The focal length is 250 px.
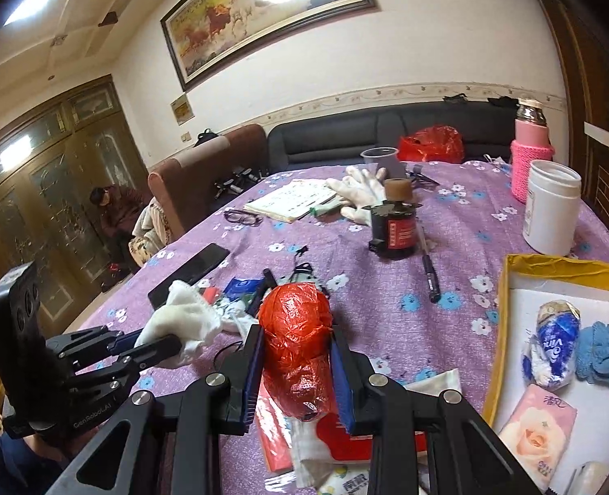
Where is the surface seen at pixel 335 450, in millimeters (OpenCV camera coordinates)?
(18, 109, 102)

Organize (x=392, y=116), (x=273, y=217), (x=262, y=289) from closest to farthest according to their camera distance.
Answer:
1. (x=262, y=289)
2. (x=273, y=217)
3. (x=392, y=116)

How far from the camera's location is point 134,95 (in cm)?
221.5

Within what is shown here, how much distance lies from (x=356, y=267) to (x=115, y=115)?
3.801 m

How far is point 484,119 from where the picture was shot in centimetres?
98.3

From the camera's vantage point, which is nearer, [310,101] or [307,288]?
[307,288]

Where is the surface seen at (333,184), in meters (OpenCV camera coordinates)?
(0.052, -0.112, 0.436)

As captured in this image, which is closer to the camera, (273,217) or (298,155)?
(273,217)

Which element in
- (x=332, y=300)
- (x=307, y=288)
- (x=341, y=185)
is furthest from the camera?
(x=341, y=185)

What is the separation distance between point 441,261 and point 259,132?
1.906 meters

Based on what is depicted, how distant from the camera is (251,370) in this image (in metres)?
0.082

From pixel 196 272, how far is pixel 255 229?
0.148m

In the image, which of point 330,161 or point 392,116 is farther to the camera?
point 330,161

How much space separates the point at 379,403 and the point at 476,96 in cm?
173.7

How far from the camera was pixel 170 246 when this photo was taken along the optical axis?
51.6 centimetres

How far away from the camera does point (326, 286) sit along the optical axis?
11.47 inches

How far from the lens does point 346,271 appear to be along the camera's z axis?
29.4 cm

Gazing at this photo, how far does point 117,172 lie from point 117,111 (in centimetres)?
90.4

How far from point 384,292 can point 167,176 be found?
1405 millimetres

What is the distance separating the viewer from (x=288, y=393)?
0.095m

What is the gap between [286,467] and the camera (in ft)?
0.401

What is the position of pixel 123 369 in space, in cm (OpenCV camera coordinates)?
(-12.2, 8.0, 12.2)

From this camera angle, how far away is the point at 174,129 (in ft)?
7.607
